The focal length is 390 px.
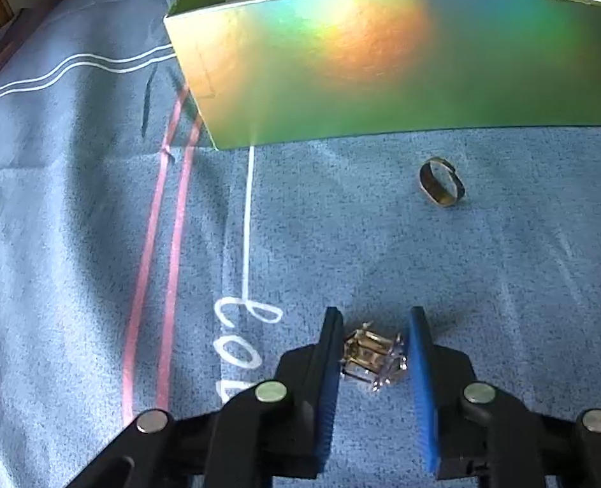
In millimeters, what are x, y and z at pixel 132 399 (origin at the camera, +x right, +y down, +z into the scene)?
(-65, 58, 130)

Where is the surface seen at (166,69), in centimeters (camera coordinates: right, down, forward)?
(-9.1, -11.0, 22.6)

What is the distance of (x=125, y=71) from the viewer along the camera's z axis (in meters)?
0.24

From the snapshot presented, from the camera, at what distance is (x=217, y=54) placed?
13.1 cm

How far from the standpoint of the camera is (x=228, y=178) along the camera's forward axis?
0.17 m

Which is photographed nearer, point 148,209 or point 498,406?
point 498,406

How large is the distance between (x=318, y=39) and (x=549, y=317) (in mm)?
131

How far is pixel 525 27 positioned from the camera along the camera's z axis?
0.365ft

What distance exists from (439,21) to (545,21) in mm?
43

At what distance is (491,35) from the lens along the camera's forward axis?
0.386 feet

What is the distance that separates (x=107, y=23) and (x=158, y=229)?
25.2cm

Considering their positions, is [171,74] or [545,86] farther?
[171,74]

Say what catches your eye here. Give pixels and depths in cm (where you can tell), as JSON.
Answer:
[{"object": "crystal ring", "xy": [373, 361]}, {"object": "green box", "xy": [436, 70], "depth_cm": 13.6}, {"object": "blue cloth", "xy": [54, 261], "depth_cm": 16.7}]

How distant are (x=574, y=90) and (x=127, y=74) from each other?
0.27 metres

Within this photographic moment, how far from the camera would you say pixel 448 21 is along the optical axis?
0.375 ft

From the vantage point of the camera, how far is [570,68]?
0.12 meters

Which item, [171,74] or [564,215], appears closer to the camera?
[564,215]

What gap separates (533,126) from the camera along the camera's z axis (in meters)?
0.16
